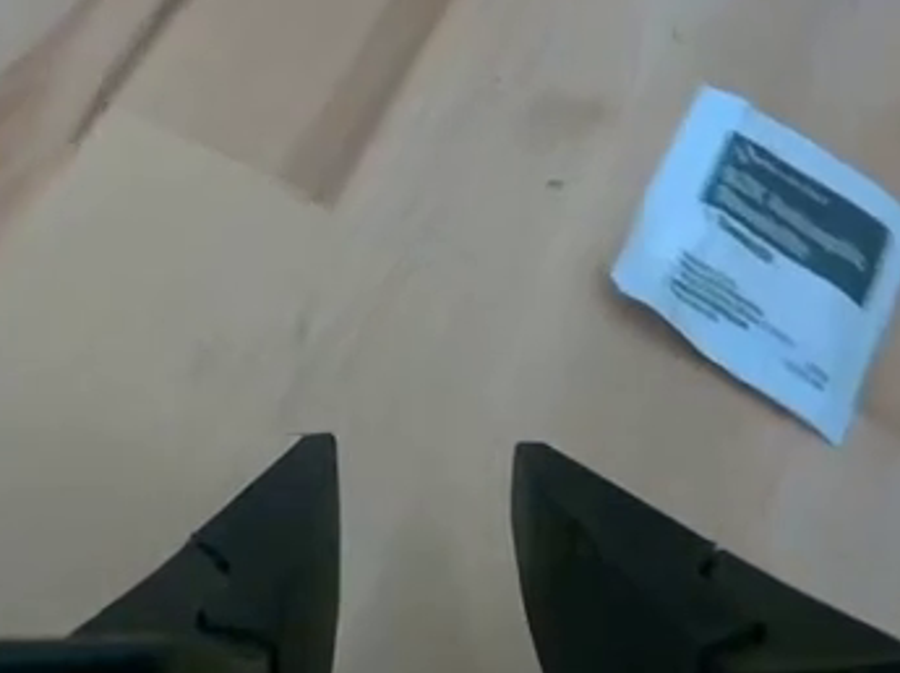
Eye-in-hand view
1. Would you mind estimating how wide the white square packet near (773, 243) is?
about 5.1cm
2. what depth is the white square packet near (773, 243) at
about 15.9cm
